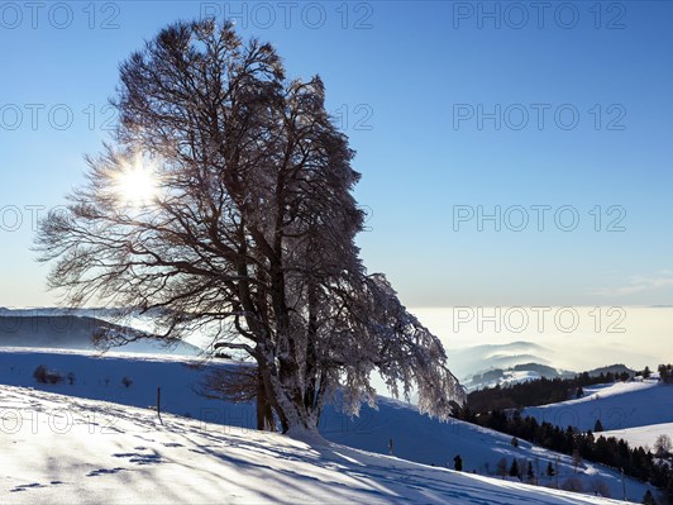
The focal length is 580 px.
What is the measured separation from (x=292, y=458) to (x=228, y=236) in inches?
379

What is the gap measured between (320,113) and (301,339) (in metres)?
6.87

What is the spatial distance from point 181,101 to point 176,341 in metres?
7.10

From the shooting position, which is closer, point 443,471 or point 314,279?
point 443,471

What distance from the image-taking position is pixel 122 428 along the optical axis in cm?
1029

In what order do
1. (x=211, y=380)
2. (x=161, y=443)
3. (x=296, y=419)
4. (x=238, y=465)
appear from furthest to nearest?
(x=211, y=380), (x=296, y=419), (x=161, y=443), (x=238, y=465)

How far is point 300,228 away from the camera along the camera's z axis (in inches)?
702

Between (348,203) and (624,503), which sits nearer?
(624,503)

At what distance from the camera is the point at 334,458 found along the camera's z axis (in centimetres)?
1093

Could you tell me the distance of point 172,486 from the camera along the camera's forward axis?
18.1ft

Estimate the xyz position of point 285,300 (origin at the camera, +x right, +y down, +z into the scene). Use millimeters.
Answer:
(-1585, 1484, 17876)

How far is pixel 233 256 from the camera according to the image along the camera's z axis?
56.6 ft

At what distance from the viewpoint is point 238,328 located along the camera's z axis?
1759cm

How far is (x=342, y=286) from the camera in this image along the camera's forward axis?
17602 mm

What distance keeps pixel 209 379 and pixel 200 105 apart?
1213 cm

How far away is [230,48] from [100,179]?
546 cm

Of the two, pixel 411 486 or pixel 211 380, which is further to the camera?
pixel 211 380

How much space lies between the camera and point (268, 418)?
20499 mm

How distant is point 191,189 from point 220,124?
2.36 meters

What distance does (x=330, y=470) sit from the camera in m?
8.43

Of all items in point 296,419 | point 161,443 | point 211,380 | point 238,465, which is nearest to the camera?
point 238,465

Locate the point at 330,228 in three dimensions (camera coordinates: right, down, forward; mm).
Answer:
(-170, -708, 17047)

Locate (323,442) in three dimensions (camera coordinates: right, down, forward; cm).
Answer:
(-35, 495, 1511)
